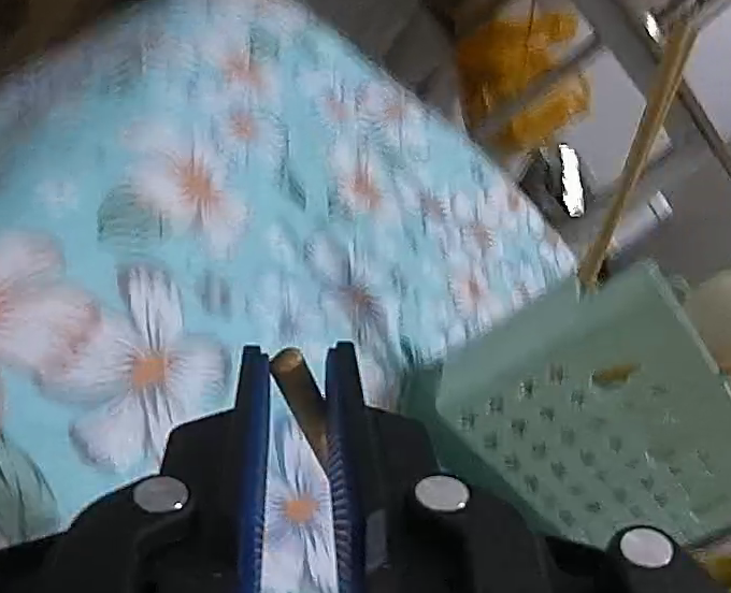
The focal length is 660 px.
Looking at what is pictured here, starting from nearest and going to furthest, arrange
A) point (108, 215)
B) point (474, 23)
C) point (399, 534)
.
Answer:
point (399, 534) → point (108, 215) → point (474, 23)

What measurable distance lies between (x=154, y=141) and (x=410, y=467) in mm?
205

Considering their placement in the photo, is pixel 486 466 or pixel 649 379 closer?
pixel 649 379

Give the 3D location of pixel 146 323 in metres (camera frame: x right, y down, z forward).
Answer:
(-0.071, 0.010, 0.208)

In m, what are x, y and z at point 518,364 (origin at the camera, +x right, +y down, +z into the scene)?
(0.069, 0.031, 0.290)

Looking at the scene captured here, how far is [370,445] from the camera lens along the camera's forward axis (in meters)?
0.099

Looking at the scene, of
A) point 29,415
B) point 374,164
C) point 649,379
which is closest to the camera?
point 29,415

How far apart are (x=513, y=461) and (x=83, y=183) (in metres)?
0.223

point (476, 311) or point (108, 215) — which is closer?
point (108, 215)

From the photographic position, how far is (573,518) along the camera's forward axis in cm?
32.6

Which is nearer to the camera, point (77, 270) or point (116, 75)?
point (77, 270)

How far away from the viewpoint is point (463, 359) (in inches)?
12.70

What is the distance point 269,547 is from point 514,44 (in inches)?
66.37

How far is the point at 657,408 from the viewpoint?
265mm

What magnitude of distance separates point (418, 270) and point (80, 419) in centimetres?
26.1

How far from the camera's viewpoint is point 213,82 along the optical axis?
0.321 metres

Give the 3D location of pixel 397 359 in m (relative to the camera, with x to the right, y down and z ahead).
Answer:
(0.016, 0.032, 0.333)

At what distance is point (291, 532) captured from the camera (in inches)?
8.69

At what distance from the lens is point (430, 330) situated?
0.375 meters

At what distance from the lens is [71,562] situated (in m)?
0.066

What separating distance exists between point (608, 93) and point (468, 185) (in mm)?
1771

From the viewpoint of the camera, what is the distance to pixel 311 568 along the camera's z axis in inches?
8.60

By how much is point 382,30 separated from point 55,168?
44.67 inches
